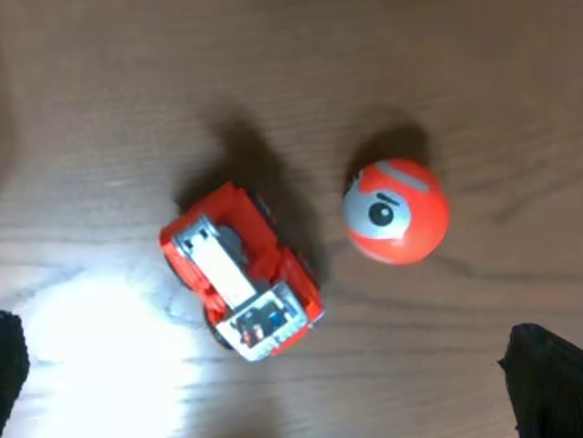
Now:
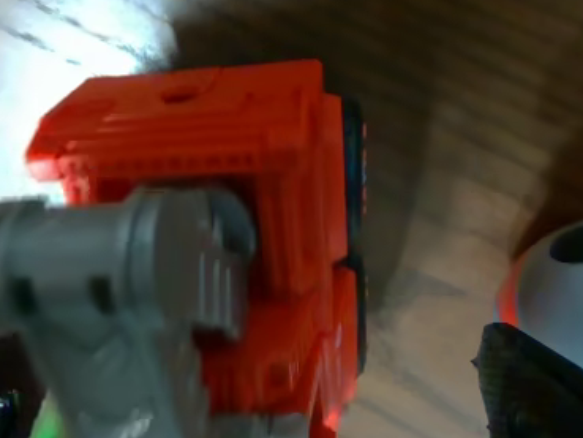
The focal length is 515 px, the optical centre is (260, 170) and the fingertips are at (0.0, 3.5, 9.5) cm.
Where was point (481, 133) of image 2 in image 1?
[302, 176]
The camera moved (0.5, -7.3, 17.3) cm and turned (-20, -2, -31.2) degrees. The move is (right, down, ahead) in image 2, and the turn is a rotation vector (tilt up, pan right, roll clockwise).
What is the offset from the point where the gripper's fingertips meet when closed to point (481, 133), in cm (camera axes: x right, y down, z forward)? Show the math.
In image 1: (302, 176)
Lens distortion: small
With the camera's turn undone = (302, 176) rotated by (20, 2, 31.2) degrees = (362, 26)
Disparity in x = 362 - 481 = -119 px
Pixels from centre = 362 - 260 = 102 px
Depth = (focal length · move right - pixels from centre · move ahead) / disparity = (515 · 0.5 - 102 · 17.3) / (-119) = (257.5 - 1764.6) / (-119) = -1507.1 / (-119) = 12.7 cm
Right of the camera = (x - centre x) · depth / focal length = (481 - 260) · 12.7 / 515 = 5.4 cm
Down from the camera = (y - centre y) · depth / focal length = (133 - 170) · 12.7 / 515 = -0.9 cm
Offset = (right, down, depth) - fingertips = (5.4, -0.9, 12.7) - (0.0, 3.5, 9.5) = (5.4, -4.4, 3.2) cm
Would closing now pinch that exact spot? no
